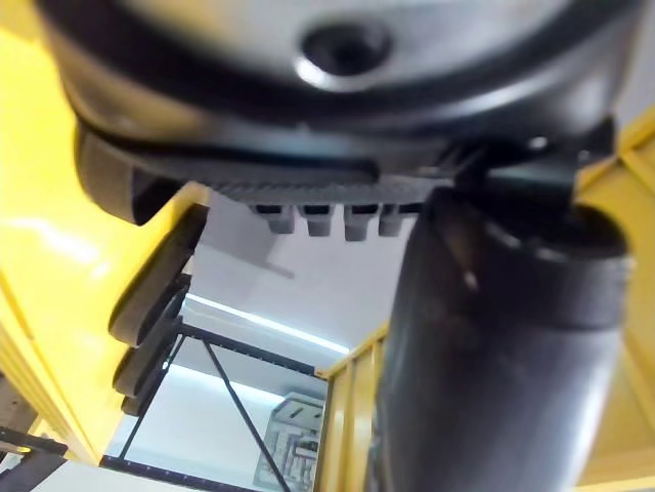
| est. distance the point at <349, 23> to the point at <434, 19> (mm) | 11 |
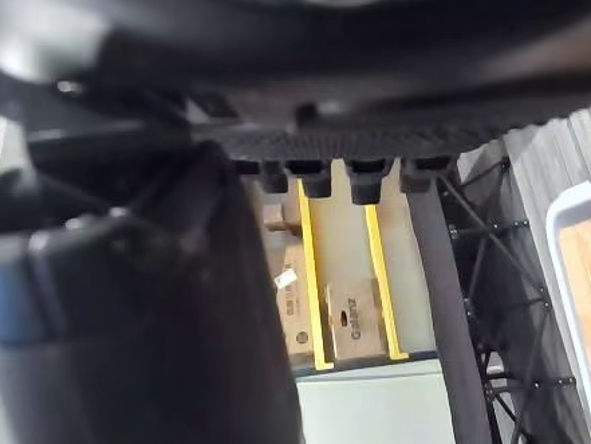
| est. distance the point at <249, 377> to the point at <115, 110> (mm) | 44 |
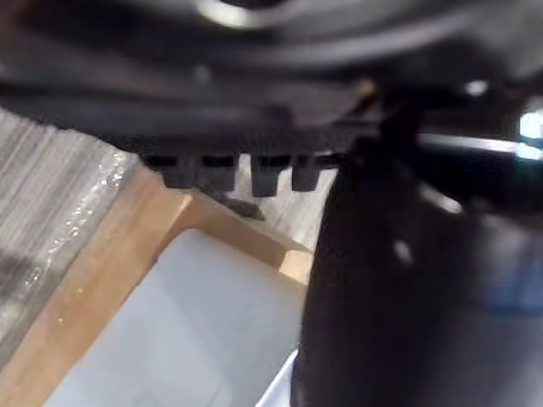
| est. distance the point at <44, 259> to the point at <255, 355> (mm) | 521 |
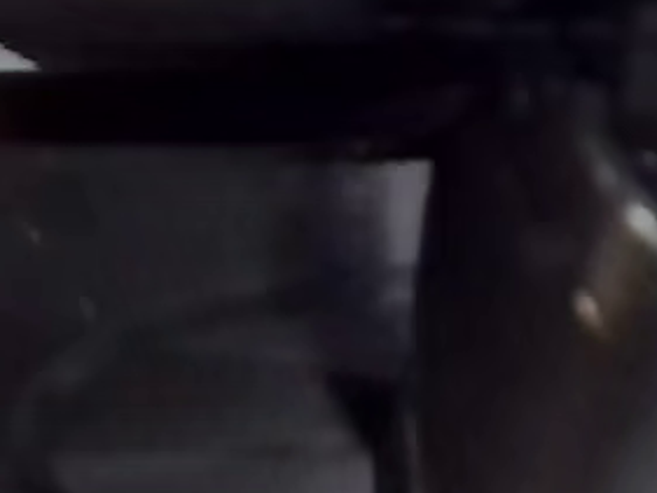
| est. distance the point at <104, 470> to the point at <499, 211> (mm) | 92 |
